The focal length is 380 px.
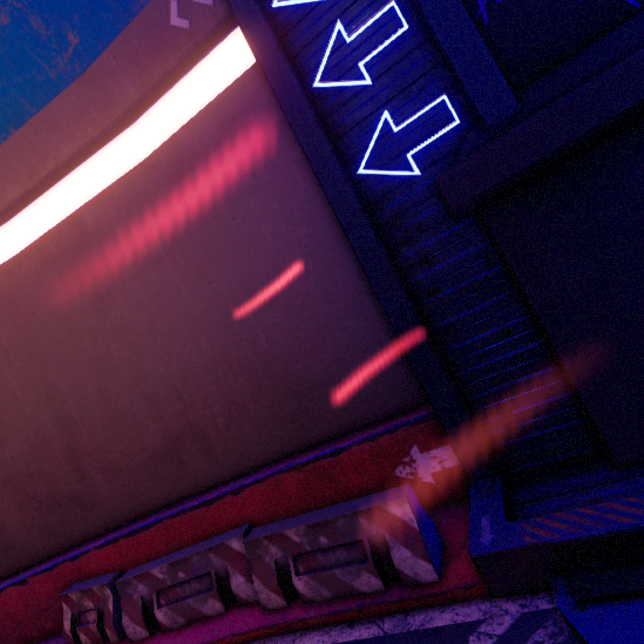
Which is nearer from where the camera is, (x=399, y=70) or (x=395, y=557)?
(x=395, y=557)

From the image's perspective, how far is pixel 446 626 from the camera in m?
3.61

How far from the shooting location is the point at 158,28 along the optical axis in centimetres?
632

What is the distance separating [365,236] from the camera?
522 centimetres

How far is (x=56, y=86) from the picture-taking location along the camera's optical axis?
6850 mm

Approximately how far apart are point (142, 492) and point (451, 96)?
28.9 feet

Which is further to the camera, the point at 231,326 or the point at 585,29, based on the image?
the point at 231,326

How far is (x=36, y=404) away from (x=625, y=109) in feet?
35.8

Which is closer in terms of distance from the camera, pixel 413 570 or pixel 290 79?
pixel 413 570

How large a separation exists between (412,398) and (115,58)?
7.81 metres

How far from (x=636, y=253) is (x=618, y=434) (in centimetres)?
200

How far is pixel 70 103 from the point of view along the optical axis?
6.97m

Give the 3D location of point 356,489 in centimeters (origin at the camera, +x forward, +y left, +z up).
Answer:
(584, -52, -261)

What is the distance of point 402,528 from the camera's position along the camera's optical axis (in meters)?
4.22

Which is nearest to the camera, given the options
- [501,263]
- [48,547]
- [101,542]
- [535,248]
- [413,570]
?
[413,570]

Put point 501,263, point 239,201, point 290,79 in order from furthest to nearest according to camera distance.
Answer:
point 239,201 → point 290,79 → point 501,263

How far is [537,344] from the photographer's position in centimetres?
478

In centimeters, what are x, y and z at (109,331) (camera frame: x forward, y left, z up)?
(768, 439, -20)

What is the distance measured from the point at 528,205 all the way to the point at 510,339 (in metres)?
1.65

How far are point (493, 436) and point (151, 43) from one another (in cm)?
833

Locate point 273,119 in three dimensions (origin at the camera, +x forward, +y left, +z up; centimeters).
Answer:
(634, 82, 343)

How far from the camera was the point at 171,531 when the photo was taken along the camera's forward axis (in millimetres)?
6850

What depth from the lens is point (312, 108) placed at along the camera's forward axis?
5305 millimetres
